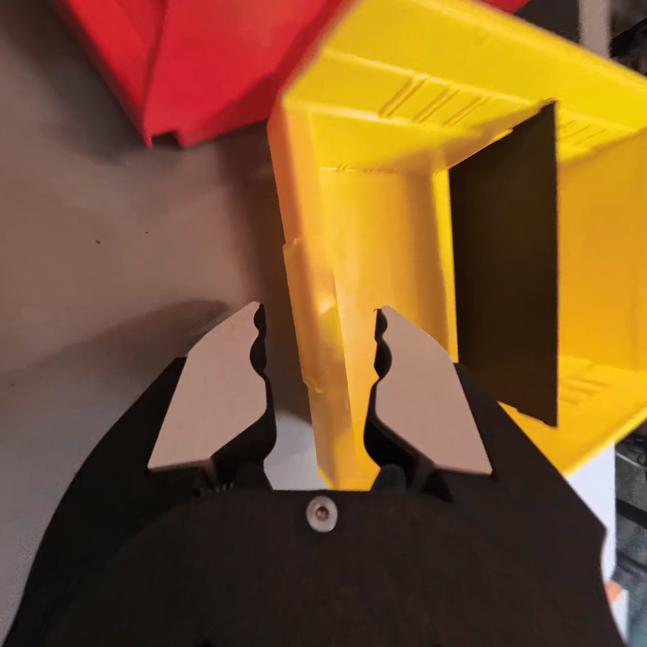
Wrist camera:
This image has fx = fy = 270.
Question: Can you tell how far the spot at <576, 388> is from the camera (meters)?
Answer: It's about 0.224 m away.

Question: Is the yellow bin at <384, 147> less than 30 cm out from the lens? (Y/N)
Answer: Y.

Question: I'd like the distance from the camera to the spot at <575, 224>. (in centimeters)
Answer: Approximately 25.4 cm.

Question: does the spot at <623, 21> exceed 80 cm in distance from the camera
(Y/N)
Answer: Y.

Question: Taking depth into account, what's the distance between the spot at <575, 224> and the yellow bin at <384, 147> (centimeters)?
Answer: Around 21.8 cm, point to point.

